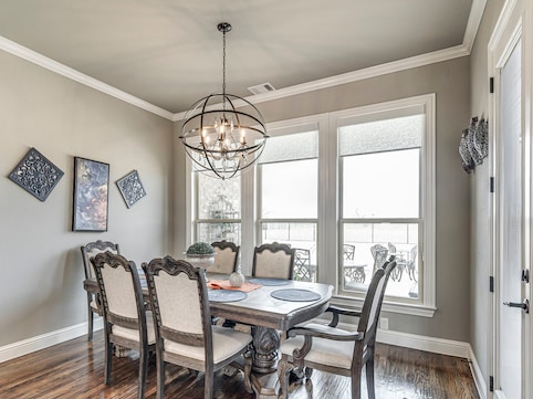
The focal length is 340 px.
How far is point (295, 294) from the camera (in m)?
2.53
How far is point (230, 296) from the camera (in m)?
2.52
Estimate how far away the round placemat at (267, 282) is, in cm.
307.6
